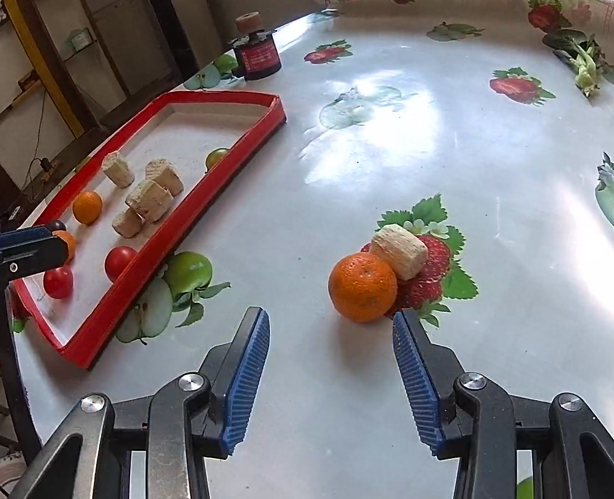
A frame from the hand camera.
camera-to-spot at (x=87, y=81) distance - 157.6cm
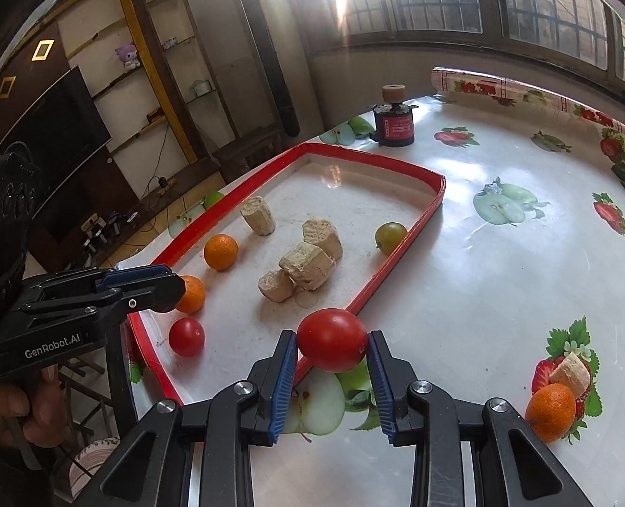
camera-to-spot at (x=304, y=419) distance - 14.6cm
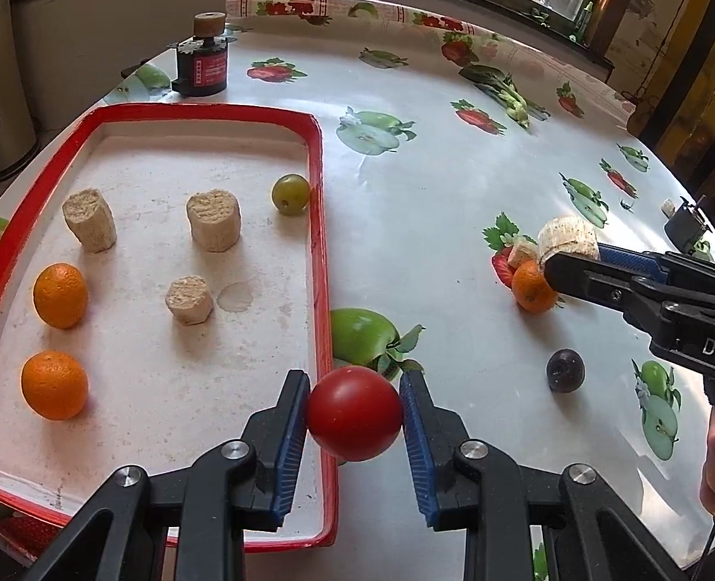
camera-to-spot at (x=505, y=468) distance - 6.9cm
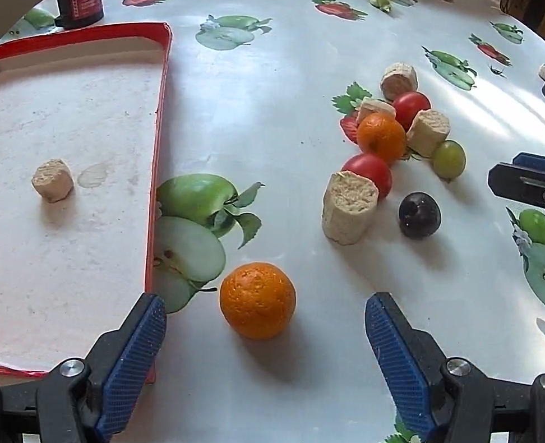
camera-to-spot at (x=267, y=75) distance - 28.6cm
